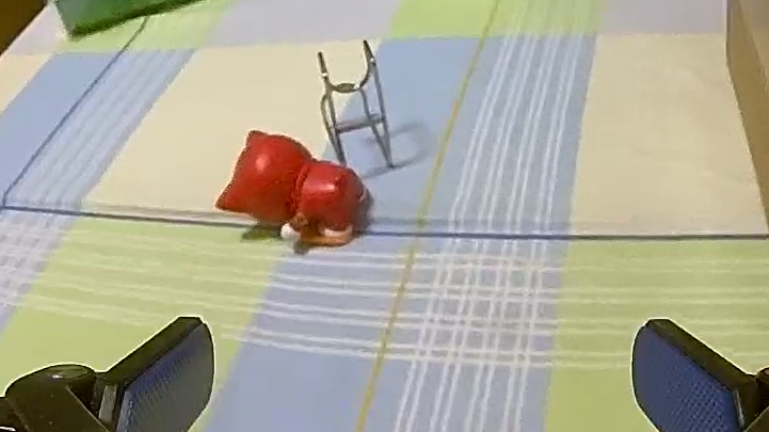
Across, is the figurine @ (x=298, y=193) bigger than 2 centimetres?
Yes
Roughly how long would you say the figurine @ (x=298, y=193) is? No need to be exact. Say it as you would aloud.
Seven centimetres
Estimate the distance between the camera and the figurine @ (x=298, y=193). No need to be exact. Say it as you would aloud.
Forty centimetres
